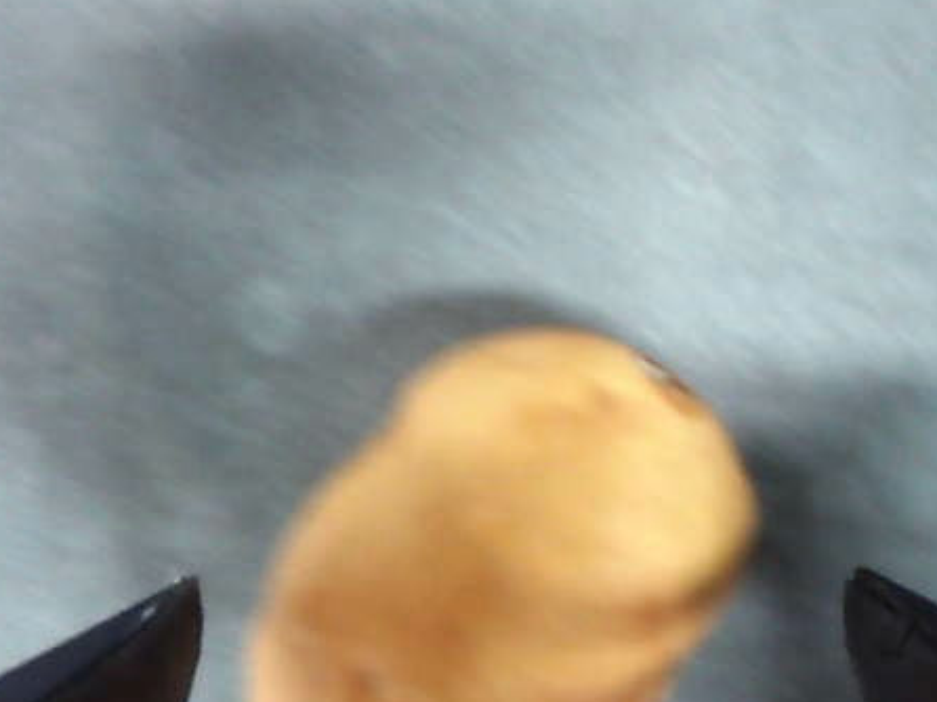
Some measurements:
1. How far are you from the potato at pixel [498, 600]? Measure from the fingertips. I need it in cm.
That's about 0.4cm.
